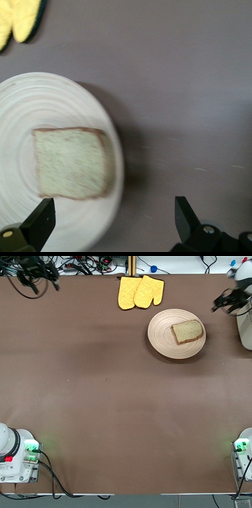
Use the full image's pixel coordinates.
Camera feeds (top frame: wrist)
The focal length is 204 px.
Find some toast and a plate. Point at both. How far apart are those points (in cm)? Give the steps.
Toast: at (70, 164), depth: about 32.2 cm
Plate: at (1, 136), depth: about 37.6 cm
Difference in the image plane: about 15.2 cm
Depth difference = 37.6 - 32.2 = 5.4 cm
Distance = sqrt(difference in the image plane^2 + depth difference^2) = sqrt(15.2^2 + 5.4^2) = 16.1 cm
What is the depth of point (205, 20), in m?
0.283
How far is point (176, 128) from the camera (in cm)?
29.7
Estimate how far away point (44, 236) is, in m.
0.130
